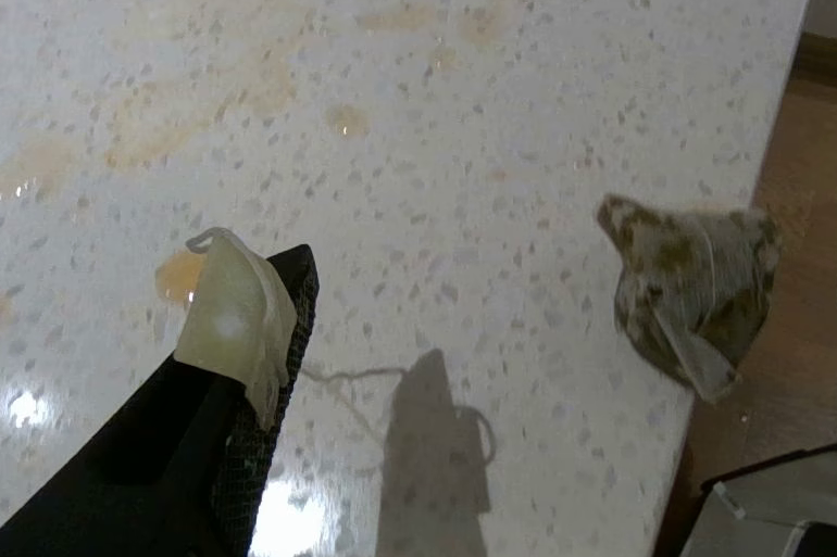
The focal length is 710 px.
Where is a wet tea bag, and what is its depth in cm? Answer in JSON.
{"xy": [690, 287], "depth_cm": 13.1}
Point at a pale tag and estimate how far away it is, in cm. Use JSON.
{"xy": [237, 314], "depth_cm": 9.3}
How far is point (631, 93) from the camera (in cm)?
18.2
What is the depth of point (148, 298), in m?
0.17
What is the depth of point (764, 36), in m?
0.19
